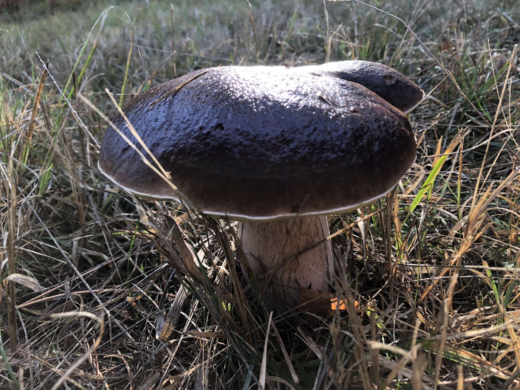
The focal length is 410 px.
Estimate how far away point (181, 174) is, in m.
0.223
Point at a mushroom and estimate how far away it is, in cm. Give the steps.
Position in the image: (272, 154)
Endpoints: (101, 157), (415, 152)
Size in pixels = sqrt((415 - 101)^2 + (157 - 152)^2) = 314 px
Physical size ≈ 17.5 cm
Depth = focal length * physical size / size in pixels = 410 * 17.5 / 314 = 22.9 cm
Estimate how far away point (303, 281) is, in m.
0.304
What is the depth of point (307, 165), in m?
0.212
